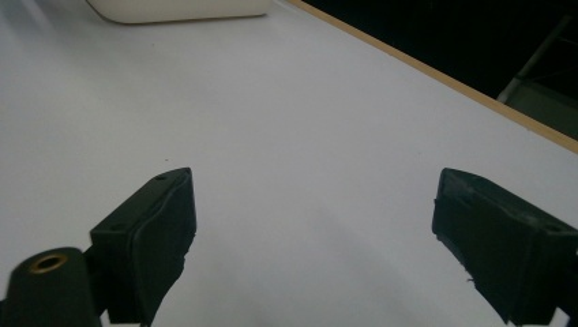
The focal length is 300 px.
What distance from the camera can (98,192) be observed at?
0.174 meters

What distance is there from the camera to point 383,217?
202 mm

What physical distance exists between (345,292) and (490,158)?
216 mm

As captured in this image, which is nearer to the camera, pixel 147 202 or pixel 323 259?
pixel 147 202

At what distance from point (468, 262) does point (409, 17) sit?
5.140 feet

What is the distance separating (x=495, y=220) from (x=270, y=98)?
0.238 meters

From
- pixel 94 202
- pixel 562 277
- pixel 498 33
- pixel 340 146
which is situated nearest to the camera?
pixel 562 277

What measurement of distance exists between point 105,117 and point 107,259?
0.197m

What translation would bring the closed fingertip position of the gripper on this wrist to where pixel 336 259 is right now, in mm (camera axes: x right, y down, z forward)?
(19, 50, 60)

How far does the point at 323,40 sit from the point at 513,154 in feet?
0.916

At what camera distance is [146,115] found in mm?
233

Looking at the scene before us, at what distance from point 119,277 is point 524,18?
170.0 cm

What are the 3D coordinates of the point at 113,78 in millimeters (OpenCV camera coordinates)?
(-155, -76, 261)

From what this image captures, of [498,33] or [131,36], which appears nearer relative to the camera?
[131,36]

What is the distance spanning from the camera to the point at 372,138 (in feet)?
0.887

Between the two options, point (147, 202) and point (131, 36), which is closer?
point (147, 202)

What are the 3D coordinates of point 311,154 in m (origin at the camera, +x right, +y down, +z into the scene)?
(0.018, -0.007, 0.237)

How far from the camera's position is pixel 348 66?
37.7 centimetres

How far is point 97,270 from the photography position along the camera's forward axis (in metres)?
0.062

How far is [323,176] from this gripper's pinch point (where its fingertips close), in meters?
0.110

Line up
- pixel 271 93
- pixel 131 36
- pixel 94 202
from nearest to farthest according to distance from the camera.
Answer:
pixel 94 202, pixel 271 93, pixel 131 36

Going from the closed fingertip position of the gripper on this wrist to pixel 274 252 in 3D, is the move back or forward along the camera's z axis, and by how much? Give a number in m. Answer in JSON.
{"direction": "forward", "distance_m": 0.056}

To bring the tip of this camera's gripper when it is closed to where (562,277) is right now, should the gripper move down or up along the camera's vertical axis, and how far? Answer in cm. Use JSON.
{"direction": "down", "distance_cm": 1.7}

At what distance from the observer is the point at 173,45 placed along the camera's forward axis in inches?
12.98

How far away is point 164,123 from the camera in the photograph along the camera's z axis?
23.0cm

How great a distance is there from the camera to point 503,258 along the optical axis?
68 millimetres

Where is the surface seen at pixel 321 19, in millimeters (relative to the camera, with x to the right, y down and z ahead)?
(55, -241, 496)
